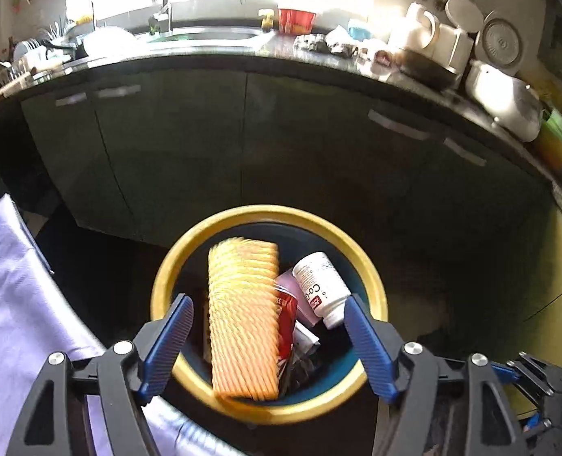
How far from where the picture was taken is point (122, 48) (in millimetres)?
493

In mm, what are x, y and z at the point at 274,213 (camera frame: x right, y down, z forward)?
(-8, -17, 297)

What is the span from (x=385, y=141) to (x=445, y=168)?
0.556 ft

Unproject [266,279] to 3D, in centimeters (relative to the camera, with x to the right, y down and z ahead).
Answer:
(-1.2, 4.5, 21.5)

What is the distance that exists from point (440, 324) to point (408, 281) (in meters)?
0.317

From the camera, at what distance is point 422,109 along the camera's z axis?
392 mm

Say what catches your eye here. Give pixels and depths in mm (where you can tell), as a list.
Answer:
- yellow-rimmed dark bin (367, 282): 256 mm
- orange foam net sleeve (244, 323)
- white bottle (321, 288): 261 mm
- purple flowered tablecloth (6, 294)

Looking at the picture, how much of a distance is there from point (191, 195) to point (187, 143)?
0.582 ft

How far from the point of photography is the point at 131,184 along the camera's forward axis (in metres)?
0.657

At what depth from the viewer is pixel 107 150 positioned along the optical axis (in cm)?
55.6

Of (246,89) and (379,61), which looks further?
(379,61)

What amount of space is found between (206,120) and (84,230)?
0.920 metres

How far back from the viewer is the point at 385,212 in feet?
2.035

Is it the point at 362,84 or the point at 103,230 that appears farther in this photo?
the point at 103,230

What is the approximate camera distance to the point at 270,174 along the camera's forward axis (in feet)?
1.899

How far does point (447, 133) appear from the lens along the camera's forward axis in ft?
1.364

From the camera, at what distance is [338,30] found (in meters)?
0.610

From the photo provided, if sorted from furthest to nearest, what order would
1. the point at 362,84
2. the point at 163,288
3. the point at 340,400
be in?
the point at 362,84, the point at 163,288, the point at 340,400
